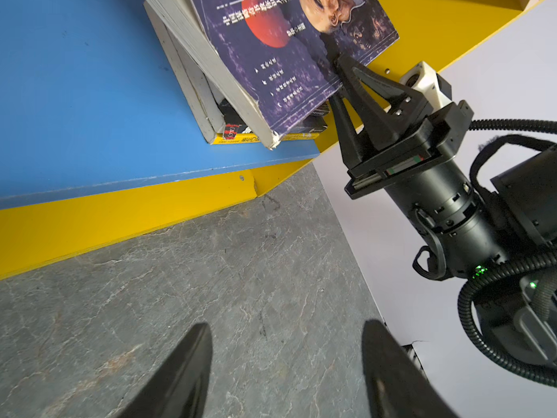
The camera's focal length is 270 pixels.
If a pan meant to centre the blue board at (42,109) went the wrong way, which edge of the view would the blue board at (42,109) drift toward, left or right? left
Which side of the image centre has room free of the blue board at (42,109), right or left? right
